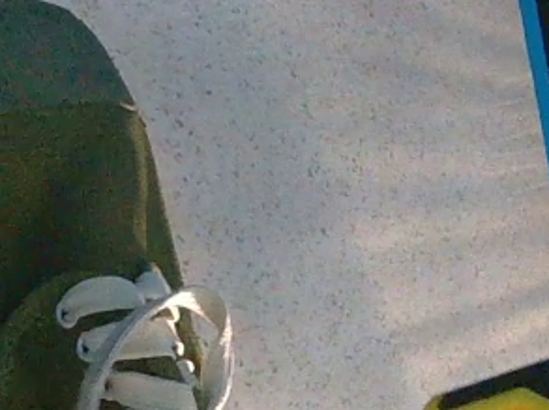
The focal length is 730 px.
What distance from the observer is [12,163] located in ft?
0.665

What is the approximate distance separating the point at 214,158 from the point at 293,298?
82 millimetres

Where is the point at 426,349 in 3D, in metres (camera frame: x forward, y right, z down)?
(0.466, 0.092, 0.090)

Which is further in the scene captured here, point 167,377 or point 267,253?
point 267,253

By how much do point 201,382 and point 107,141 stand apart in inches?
3.30

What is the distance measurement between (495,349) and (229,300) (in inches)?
11.52

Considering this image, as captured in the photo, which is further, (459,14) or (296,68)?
(459,14)

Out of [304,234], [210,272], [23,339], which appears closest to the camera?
[23,339]

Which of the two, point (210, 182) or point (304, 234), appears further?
point (304, 234)

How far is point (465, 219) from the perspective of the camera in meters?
0.547

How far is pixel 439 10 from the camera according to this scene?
0.579 metres

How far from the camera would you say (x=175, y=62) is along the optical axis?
327 mm

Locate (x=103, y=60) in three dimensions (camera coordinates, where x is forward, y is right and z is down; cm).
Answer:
(24.2, -5.7, -4.8)

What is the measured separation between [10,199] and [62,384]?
5.5cm

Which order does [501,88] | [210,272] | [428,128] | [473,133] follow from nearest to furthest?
[210,272] → [428,128] → [473,133] → [501,88]

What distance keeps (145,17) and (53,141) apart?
0.120m

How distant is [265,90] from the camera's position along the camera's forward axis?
37.9 cm

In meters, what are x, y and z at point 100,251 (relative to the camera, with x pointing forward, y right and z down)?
(0.215, -0.052, 0.014)

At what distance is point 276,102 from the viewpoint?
0.385 m

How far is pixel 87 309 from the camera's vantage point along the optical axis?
18.9 centimetres

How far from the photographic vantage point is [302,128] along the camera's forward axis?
1.312 feet

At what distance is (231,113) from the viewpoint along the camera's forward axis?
353 mm
